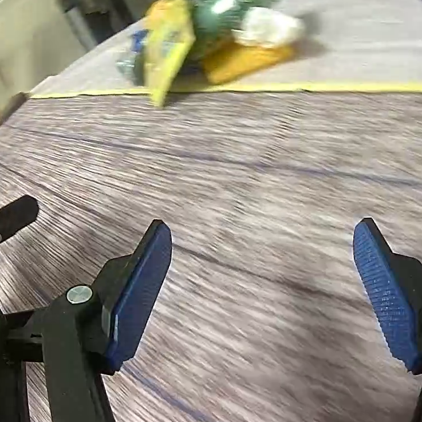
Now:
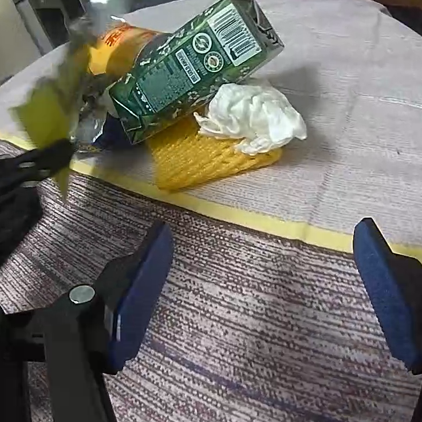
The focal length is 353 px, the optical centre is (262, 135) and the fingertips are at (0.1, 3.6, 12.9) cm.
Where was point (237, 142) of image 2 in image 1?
[261, 44]
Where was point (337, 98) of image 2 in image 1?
[333, 29]
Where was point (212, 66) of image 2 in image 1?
out of view
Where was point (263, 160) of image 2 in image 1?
[280, 58]
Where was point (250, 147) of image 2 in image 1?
[269, 44]
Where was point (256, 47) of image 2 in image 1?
out of view
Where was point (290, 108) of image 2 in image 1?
[295, 21]
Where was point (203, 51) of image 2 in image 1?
out of view
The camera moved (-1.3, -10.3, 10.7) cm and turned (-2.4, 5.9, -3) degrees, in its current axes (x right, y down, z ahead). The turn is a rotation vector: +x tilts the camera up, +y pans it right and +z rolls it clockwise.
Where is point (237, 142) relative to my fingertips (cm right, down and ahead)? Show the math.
Same point in image 1: (261, 44)
Lens distortion: small
Corrected for the turn = (261, 44) rotated by (2.4, -5.9, 3) degrees = (230, 27)
Parallax in y = 27 - 142 = -115 px
Pixels from centre = 27 - 135 = -108 px
Depth = (focal length * move down - pixels from centre * move ahead) / parallax = (353 * (-10.3) - (-108) * 10.7) / (-115) = (-3635.9 - (-1155.6)) / (-115) = -2480.3 / (-115) = 21.6 cm
Right of the camera = (x - centre x) * depth / focal length = (237 - 262) * 21.6 / 353 = -1.5 cm
Down from the camera = (y - centre y) * depth / focal length = (142 - 135) * 21.6 / 353 = 0.4 cm
From the fingertips = (right, down, depth) - fingertips = (-1.5, 0.4, 21.6) - (0.1, 3.6, 12.9) = (-1.6, -3.2, 8.7) cm
Between the fingers? no
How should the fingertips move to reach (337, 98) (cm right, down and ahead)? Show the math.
Same point in image 1: (333, 29)
Lens distortion: too large to triangulate
Depth by eye ~ 25.7 cm
Right of the camera = (x - centre x) * depth / focal length = (337 - 262) * 25.7 / 353 = 5.5 cm
Down from the camera = (y - centre y) * depth / focal length = (98 - 135) * 25.7 / 353 = -2.7 cm
From the fingertips = (right, down, depth) - fingertips = (5.5, -2.7, 25.7) - (0.1, 3.6, 12.9) = (5.4, -6.3, 12.8) cm
Between the fingers? no
